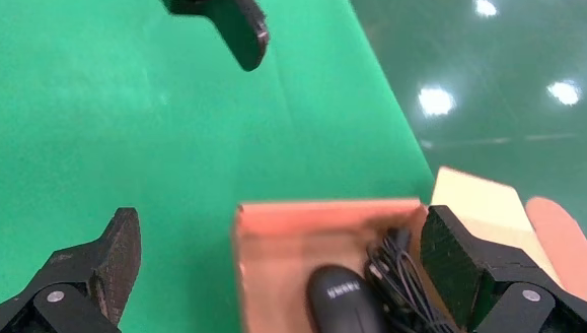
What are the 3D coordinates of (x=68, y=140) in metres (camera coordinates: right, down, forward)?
(-0.222, -0.026, 0.420)

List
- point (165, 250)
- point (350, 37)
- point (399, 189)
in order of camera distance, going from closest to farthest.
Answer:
point (165, 250) < point (399, 189) < point (350, 37)

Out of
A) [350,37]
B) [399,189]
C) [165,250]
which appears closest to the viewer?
[165,250]

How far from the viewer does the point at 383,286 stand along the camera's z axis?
1.268 ft

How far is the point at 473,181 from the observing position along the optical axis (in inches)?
18.86

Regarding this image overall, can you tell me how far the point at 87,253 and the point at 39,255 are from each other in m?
0.284

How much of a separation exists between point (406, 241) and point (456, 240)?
11.58 inches

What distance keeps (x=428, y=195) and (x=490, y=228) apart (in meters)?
0.070

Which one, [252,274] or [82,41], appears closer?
[252,274]

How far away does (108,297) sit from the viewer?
0.107m

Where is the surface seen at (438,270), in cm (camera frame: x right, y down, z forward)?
(4.5, 3.2, 13.9)

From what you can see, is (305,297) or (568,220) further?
(568,220)

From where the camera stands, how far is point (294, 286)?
0.382 meters

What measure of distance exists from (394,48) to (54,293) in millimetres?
634

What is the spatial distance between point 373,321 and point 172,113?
293mm

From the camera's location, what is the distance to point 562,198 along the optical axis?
558 millimetres

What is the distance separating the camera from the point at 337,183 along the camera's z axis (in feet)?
1.553

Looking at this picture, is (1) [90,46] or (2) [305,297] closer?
(2) [305,297]

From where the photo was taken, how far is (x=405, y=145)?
1.756 ft

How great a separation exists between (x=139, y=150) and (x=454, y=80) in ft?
1.486

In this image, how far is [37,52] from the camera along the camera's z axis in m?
0.479

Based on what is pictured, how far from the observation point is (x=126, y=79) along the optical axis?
48.8cm

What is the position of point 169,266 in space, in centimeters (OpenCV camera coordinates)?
(-10.6, 8.6, 36.7)
